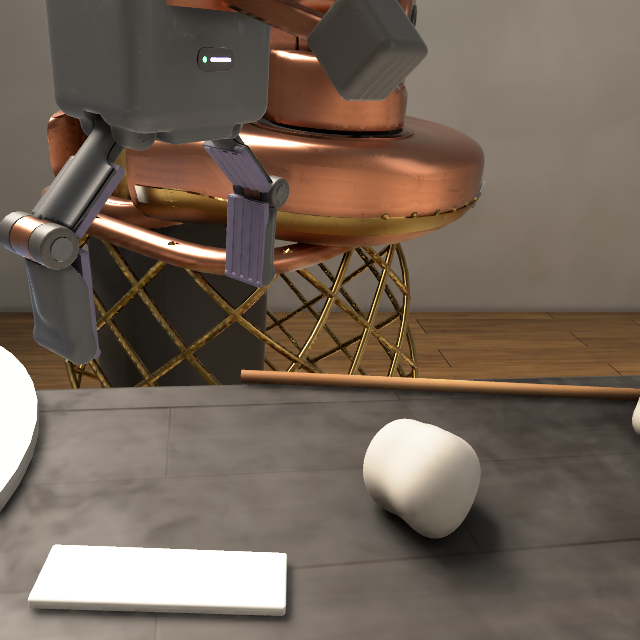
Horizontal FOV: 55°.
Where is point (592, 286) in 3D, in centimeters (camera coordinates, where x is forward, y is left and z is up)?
(268.1, -119.8, 14.7)

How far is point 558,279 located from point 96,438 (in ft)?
8.168

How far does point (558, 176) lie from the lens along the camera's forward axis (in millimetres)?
2422

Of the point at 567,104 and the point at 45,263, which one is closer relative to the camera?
the point at 45,263

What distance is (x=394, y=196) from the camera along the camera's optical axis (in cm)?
58.8

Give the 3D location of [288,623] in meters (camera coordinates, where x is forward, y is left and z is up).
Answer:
(0.338, 0.017, -0.168)

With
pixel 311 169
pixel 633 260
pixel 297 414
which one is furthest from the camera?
pixel 633 260

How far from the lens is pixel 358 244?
61.7 cm

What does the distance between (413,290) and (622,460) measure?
2.048m

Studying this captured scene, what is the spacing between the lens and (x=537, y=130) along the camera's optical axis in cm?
232.3

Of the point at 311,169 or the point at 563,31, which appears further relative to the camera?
the point at 563,31

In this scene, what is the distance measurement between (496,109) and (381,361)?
1.029m

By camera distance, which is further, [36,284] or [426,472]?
[426,472]

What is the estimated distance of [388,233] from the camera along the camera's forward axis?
609mm

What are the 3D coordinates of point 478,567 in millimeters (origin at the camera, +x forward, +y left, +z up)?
(385, -100, -156)

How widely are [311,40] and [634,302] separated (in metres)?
2.948

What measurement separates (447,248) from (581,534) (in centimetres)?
212.7

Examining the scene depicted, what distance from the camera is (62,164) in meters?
0.741

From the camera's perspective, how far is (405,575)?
0.374 meters

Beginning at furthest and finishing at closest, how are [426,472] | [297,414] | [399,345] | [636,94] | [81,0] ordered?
[636,94], [399,345], [297,414], [426,472], [81,0]

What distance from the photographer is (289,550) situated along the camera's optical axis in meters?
0.385

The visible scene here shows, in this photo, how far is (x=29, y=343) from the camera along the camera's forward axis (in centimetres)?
206.7

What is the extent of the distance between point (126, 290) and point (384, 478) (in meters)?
0.467
